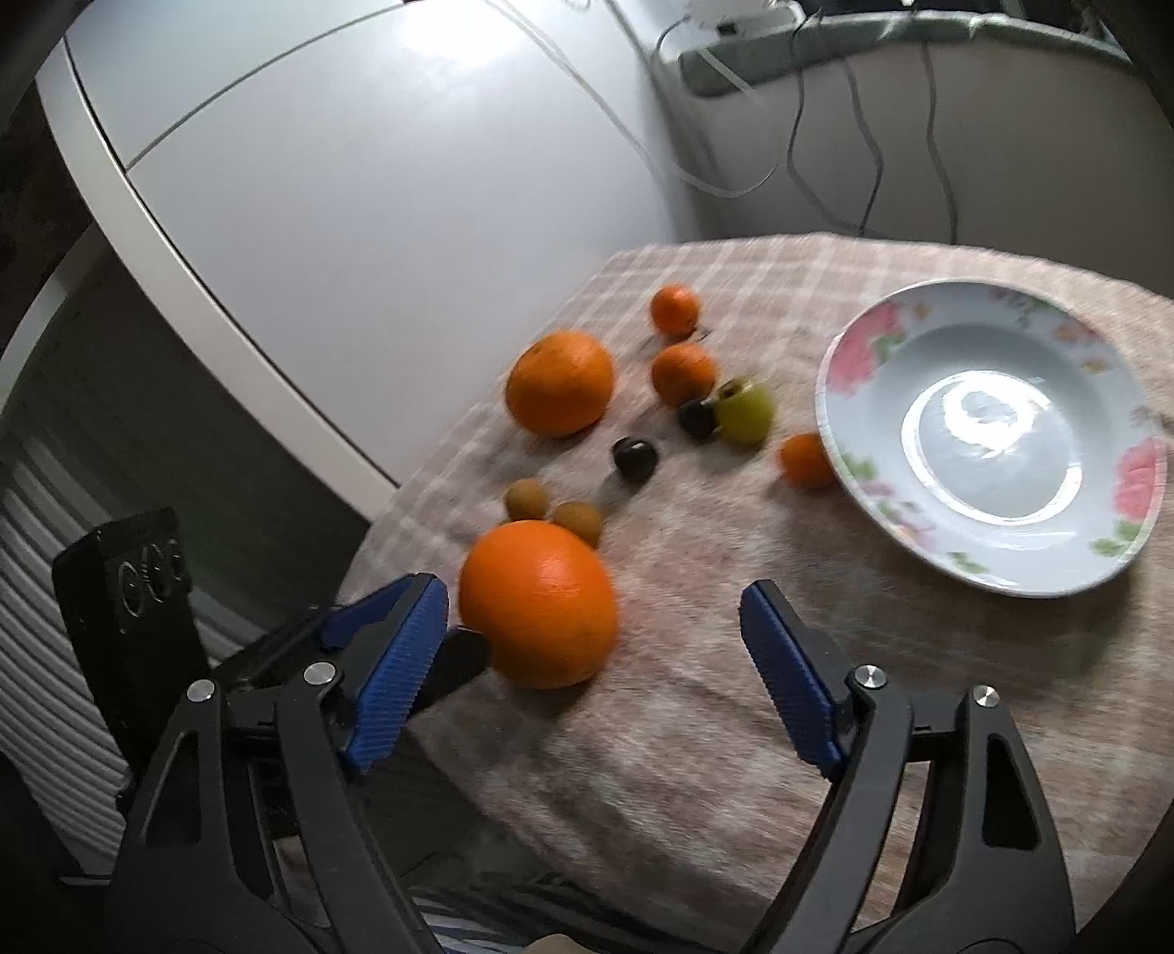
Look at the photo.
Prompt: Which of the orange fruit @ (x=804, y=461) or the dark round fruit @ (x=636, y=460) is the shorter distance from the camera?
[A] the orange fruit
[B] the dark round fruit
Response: A

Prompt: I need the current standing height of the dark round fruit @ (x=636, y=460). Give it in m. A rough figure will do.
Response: 0.02 metres

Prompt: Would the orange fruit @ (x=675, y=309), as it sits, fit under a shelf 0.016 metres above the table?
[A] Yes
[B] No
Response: B

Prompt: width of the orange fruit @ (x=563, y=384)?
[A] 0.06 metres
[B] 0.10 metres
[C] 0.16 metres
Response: A

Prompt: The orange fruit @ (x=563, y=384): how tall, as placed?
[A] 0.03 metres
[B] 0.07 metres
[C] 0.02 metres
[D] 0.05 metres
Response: D

